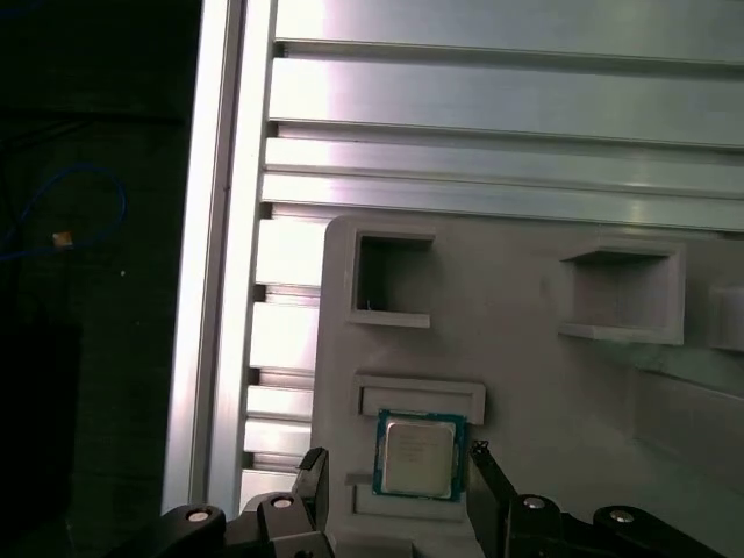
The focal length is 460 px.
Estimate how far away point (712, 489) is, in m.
0.20
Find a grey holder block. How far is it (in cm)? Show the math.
Position in the image: (623, 284)
Edges: (561, 286), (683, 292)
Size in the image = √((683 - 561)² + (292 - 286)²) = 122 px
Real size ≈ 5.0 cm
Distance from the camera = focal length · real size / size in the image = 460 · 5.0 / 122 = 18.9 cm
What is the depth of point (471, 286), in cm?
21.0
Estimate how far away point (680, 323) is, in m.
0.17
